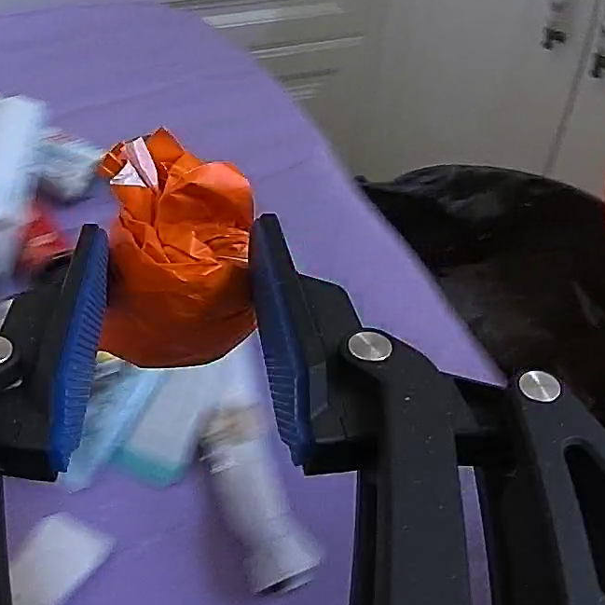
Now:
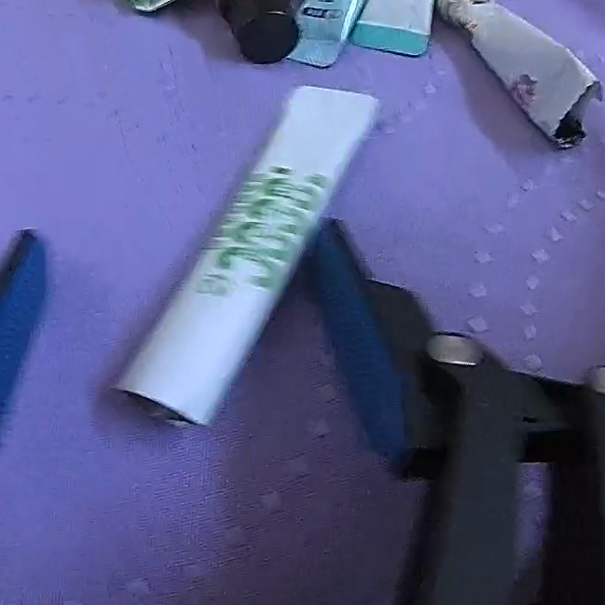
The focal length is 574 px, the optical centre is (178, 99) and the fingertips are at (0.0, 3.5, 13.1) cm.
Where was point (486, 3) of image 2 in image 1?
[244, 443]
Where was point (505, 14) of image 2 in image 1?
[252, 465]
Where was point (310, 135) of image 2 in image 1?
[43, 568]
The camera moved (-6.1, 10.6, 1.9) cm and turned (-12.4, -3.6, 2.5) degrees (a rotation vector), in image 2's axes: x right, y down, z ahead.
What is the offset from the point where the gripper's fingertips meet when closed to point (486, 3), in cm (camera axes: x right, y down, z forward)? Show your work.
Match in image 1: (244, 443)
Lens distortion: too large to triangulate
Estimated depth ≈ 16.2 cm
Right of the camera ≈ 9.8 cm
Down from the camera ≈ -3.1 cm
From the fingertips = (right, down, depth) - fingertips = (9.8, -3.1, 16.2) - (0.0, 3.5, 13.1) = (9.8, -6.6, 3.1) cm
Would closing now pinch that exact spot? no
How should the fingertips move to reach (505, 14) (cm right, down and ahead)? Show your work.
Match in image 1: (252, 465)
Lens distortion: too large to triangulate
Estimated depth ≈ 15.2 cm
Right of the camera ≈ 9.9 cm
Down from the camera ≈ -2.6 cm
From the fingertips = (right, down, depth) - fingertips = (9.9, -2.6, 15.2) - (0.0, 3.5, 13.1) = (9.9, -6.1, 2.1) cm
Would closing now pinch that exact spot? no
